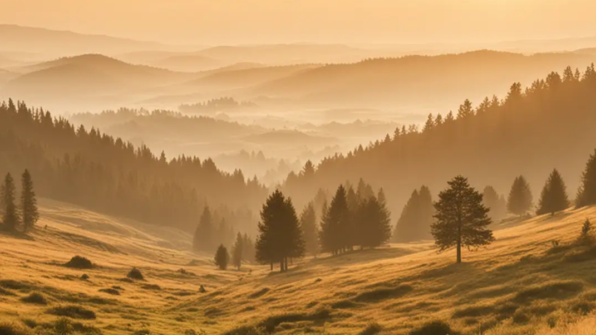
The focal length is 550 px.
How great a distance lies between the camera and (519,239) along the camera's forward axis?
73761mm

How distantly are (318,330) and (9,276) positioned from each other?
34201 mm

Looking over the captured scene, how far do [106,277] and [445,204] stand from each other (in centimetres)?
4515

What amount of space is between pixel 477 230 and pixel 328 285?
18.4m

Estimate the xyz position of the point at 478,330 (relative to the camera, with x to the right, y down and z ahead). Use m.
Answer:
(10.06, 9.36, 34.18)

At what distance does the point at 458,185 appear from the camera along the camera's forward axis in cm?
6852

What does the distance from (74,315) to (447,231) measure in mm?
44596

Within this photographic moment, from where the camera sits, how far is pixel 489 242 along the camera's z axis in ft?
226

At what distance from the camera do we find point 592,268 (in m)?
43.7

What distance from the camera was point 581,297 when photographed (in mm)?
36380

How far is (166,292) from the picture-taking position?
71.8m

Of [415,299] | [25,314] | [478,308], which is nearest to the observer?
[25,314]

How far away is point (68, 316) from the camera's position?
3388 cm

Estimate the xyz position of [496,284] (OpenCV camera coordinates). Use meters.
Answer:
(15.28, 9.28, 47.35)

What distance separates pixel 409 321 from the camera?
129 feet

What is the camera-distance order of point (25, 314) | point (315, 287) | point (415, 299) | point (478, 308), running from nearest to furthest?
point (25, 314) → point (478, 308) → point (415, 299) → point (315, 287)

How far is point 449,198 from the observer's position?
6741 cm

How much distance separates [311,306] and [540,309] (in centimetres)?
1923

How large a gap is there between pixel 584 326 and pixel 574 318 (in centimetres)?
1676

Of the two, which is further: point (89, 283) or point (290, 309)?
point (89, 283)

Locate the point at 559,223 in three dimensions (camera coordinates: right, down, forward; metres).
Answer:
(35.34, 7.76, 84.27)

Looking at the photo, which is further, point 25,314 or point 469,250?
point 469,250

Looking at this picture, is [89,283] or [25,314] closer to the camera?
[25,314]
